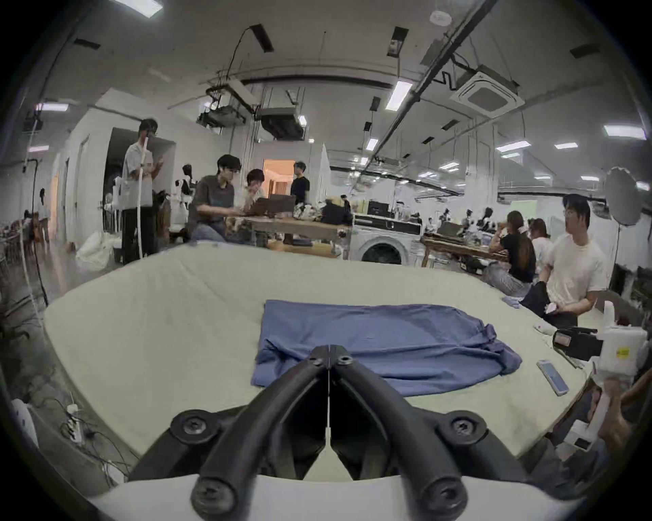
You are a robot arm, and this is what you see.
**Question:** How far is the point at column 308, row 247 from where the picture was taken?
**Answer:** 207.0 centimeters

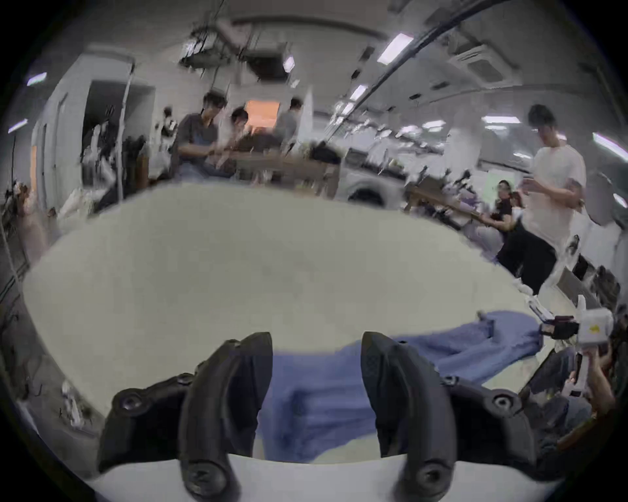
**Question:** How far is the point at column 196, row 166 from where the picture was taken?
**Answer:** 131.9 centimeters

